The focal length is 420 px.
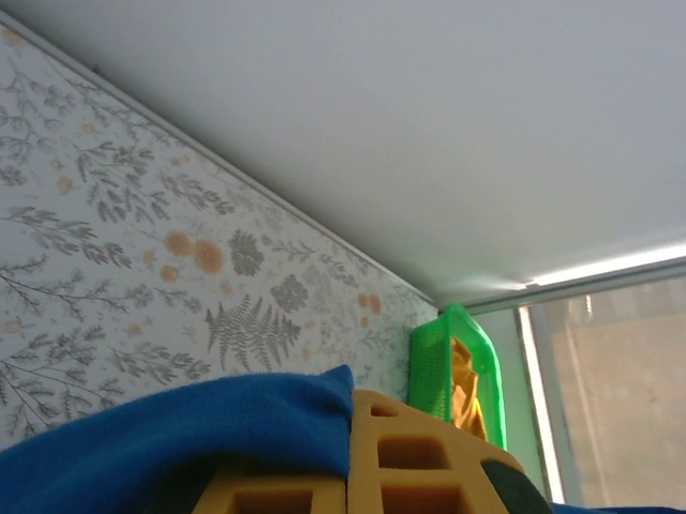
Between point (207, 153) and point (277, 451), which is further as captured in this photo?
point (207, 153)

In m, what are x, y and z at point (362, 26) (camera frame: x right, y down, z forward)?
(0.024, -0.226, 0.410)

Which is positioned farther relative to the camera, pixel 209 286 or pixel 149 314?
pixel 209 286

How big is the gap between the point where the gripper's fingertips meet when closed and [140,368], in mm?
364

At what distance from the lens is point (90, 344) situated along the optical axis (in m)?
0.366

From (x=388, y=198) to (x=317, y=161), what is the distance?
13.5 cm

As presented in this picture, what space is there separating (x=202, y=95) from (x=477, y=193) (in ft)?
1.338

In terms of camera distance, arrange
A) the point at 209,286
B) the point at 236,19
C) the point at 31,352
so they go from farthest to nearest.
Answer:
the point at 209,286
the point at 236,19
the point at 31,352

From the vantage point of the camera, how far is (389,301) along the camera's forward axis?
812 millimetres

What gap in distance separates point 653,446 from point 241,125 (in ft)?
2.868

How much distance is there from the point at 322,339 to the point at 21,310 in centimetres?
37.8

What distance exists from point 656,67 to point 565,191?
0.209m

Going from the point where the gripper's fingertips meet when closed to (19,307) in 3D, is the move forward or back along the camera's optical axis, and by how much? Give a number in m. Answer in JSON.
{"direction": "forward", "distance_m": 0.239}

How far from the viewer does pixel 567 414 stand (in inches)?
33.17

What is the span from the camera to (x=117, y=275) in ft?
1.317

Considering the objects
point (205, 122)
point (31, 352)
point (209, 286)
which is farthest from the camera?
point (205, 122)

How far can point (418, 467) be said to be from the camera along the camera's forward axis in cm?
7.3

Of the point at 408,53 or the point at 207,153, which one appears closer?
the point at 408,53

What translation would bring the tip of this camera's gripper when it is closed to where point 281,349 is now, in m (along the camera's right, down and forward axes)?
(-0.076, 0.086, 0.457)

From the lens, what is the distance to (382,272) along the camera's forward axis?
818 millimetres

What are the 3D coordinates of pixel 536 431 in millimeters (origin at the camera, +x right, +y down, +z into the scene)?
(416, 366, 880)

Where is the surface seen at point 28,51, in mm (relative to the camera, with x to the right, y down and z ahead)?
(-288, -191, 388)

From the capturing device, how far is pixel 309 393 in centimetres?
7.7

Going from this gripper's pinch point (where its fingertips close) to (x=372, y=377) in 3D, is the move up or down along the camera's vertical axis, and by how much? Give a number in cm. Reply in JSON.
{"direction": "down", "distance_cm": 16.5}

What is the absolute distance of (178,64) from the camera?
17.96 inches

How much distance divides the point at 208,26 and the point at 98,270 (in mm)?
261

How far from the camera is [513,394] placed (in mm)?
937
